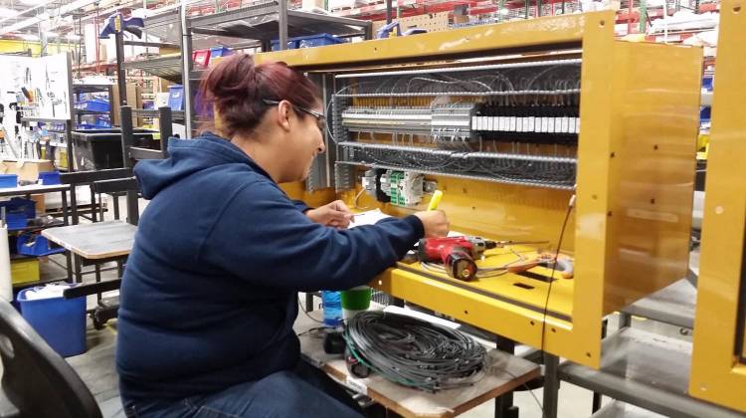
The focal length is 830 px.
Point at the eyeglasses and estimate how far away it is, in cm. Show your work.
Pixel: (304, 110)
Edges: (263, 99), (325, 121)
Size in pixels = sqrt((325 - 263)^2 + (121 - 99)^2) = 66 px
Actual size ≈ 16.1 cm
Depth = focal length * actual size / size in pixels = 830 * 16.1 / 66 = 202.5 cm
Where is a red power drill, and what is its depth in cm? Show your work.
Pixel: (455, 254)
Edges: (418, 251), (494, 247)
Size in pixels = sqrt((494 - 418)^2 + (251 - 247)^2) = 76 px
Actual size ≈ 17.8 cm
Depth = focal length * actual size / size in pixels = 830 * 17.8 / 76 = 194.4 cm
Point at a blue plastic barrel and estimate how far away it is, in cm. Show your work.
Pixel: (57, 321)
Edges: (19, 292), (85, 343)
Size in pixels = sqrt((85 - 19)^2 + (343 - 292)^2) = 83 px
Actual size ≈ 36.0 cm
Depth = focal length * actual size / size in pixels = 830 * 36.0 / 83 = 360.0 cm
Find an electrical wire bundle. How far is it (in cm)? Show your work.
Pixel: (415, 351)
Edges: (345, 331), (484, 370)
Size in pixels = sqrt((484 - 345)^2 + (370 - 331)^2) = 144 px
Actual size ≈ 33.0 cm
Depth = focal length * actual size / size in pixels = 830 * 33.0 / 144 = 190.2 cm
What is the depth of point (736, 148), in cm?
137.5
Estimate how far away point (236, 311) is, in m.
1.791
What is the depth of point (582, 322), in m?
1.585
